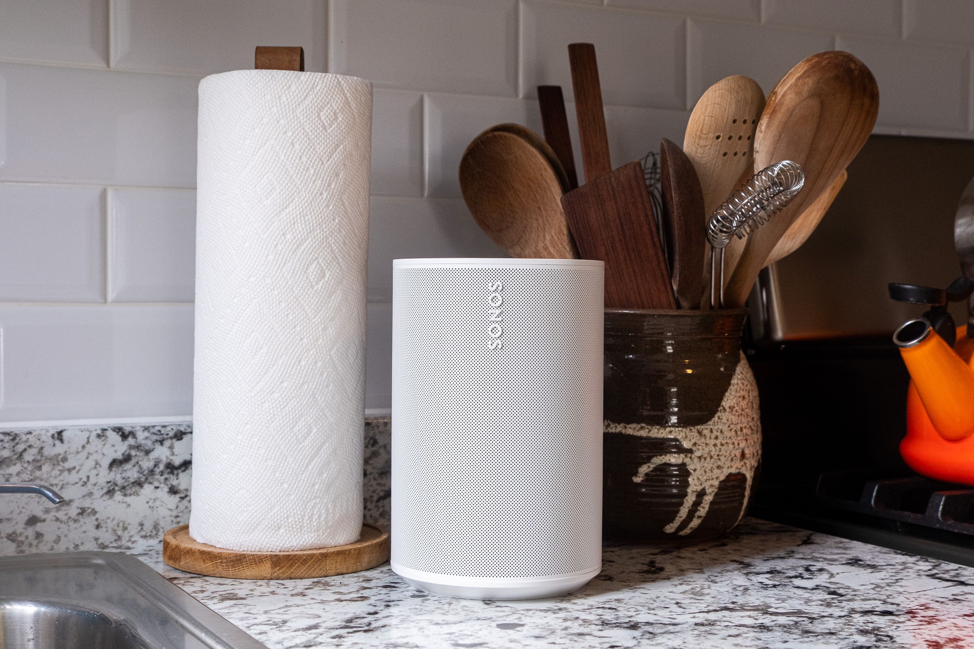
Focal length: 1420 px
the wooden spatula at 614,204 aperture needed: 5.5 cm
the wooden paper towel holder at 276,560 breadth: 12.8 cm
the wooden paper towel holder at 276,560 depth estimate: 84.0 cm
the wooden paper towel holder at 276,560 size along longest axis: 31.6 cm
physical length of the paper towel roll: 27.9 cm
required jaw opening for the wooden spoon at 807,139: 6.1 cm
